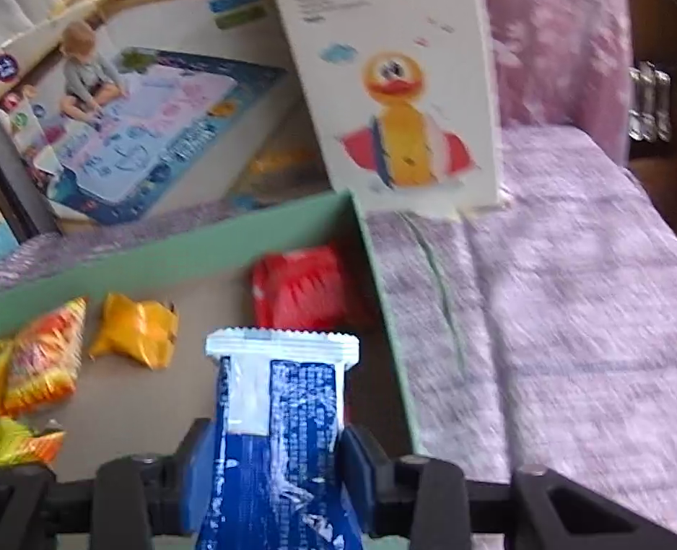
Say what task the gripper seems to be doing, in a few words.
Moving a packaged snack into or out of a box
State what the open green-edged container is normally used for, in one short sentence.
It is used for holding or storing small items.
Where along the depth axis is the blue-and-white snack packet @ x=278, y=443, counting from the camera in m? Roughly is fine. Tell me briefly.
Looking through the camera, the blue-and-white snack packet @ x=278, y=443 is about 0.14 m away.
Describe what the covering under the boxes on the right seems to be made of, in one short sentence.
It seems to be made of woven fabric.
